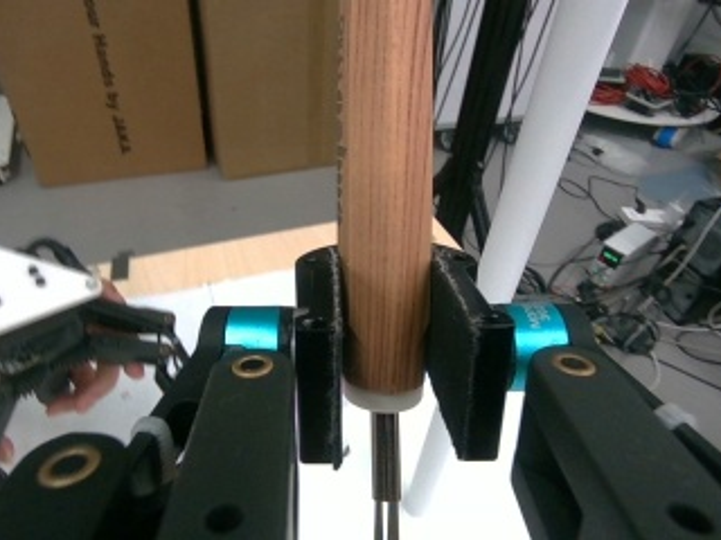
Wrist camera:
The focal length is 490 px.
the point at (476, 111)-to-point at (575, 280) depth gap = 0.3 m
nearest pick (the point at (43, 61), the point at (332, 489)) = the point at (332, 489)
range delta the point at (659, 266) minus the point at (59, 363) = 1.2 m
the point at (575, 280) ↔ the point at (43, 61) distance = 1.9 m
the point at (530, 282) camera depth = 1.7 m
